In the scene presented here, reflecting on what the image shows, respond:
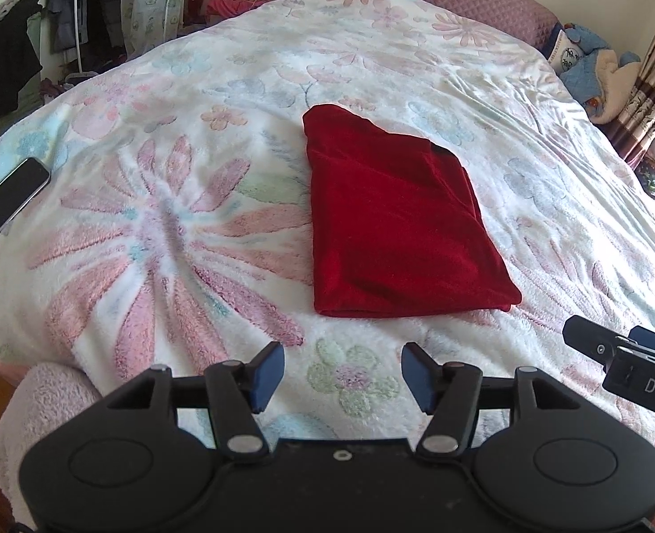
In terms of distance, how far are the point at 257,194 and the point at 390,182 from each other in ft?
0.614

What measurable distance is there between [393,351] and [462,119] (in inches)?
23.37

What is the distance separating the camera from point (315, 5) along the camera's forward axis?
121.3cm

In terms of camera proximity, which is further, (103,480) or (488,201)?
(488,201)

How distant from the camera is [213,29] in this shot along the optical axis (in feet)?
2.709

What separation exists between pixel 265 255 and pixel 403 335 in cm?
18.1

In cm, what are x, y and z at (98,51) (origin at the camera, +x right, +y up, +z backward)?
(-137.3, 125.7, -127.3)

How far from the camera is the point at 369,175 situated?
45.4cm

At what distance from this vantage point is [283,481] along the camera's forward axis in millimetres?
52

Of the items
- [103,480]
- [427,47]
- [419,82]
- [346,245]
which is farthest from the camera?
[427,47]

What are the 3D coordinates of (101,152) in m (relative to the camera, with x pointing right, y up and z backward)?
(-0.361, 0.178, -0.411)

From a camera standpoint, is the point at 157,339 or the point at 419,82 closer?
the point at 157,339

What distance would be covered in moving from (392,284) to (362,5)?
1553 millimetres

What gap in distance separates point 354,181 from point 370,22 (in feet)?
4.288

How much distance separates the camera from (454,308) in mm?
371

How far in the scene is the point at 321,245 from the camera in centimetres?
38.2

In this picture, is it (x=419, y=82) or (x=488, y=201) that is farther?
(x=419, y=82)

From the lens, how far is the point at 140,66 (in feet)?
1.927

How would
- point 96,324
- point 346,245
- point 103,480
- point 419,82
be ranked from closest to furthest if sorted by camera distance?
point 103,480
point 96,324
point 346,245
point 419,82

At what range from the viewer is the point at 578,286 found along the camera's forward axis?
1.404ft

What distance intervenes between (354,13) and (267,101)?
3.672 ft

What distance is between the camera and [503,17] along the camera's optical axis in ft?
4.566

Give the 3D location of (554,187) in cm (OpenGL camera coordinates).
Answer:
(49.0, 17.2, -57.8)
